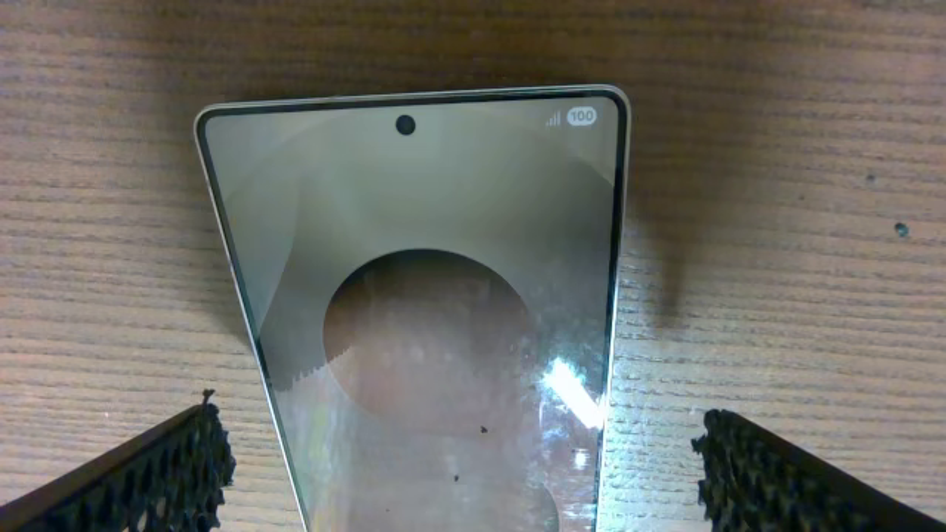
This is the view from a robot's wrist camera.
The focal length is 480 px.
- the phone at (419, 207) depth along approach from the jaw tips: 2 centimetres
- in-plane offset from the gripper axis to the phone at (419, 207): left 1 centimetre, up 4 centimetres
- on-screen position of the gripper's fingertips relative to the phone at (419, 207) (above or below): below
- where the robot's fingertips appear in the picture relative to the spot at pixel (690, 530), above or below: above
